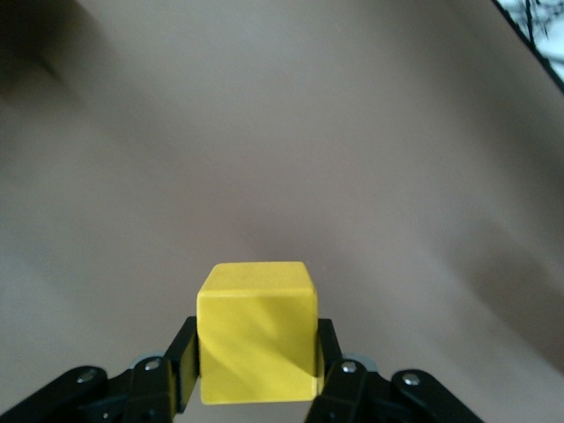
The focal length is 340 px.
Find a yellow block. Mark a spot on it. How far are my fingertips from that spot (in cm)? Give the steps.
Where the fingertips would meet: pixel (261, 337), depth ≈ 16.4 cm
Yellow block: pixel (257, 307), depth ≈ 13.9 cm
Ahead = object depth - fingertip depth = 13.9 - 16.4 = -2.5 cm
Right of the fingertips ≈ 0.0 cm
Down from the fingertips ≈ -2.1 cm
Straight-line distance = √(ahead² + right² + down²) = √((-2.5)² + 0.0² + (-2.1)²) = 3.3 cm
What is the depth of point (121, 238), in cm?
52.7
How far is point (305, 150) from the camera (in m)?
0.491
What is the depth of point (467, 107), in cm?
47.2
